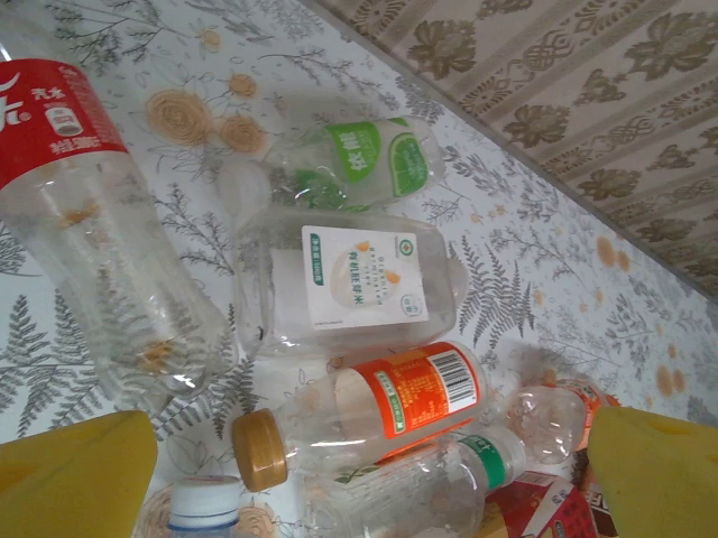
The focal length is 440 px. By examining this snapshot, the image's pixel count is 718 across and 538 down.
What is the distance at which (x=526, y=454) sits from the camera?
1.108 ft

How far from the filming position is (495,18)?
1.248 ft

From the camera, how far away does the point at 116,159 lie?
200mm

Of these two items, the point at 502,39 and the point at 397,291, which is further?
the point at 502,39

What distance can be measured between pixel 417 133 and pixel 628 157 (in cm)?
32.1

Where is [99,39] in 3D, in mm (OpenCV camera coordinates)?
(-161, -140, 264)

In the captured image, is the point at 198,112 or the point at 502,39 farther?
the point at 502,39

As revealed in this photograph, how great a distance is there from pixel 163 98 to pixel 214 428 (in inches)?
8.18

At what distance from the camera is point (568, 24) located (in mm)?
372

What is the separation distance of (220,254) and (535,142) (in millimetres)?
394

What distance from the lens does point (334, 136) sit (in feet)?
0.900

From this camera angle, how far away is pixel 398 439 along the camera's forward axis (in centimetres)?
25.1

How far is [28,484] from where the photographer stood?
0.208 ft

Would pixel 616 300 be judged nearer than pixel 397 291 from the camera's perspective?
No

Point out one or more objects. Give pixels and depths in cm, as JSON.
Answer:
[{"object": "green bottle", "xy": [366, 157], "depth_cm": 28.3}, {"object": "white-label bottle", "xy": [359, 281], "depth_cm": 26.5}, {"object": "red bottle", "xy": [77, 224], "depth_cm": 19.2}, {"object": "orange bottle", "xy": [411, 391], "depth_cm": 25.8}]

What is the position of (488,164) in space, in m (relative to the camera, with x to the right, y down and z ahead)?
(0.130, -0.109, 0.450)

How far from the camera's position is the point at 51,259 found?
197 mm

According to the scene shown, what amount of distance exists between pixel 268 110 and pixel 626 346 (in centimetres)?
48.0
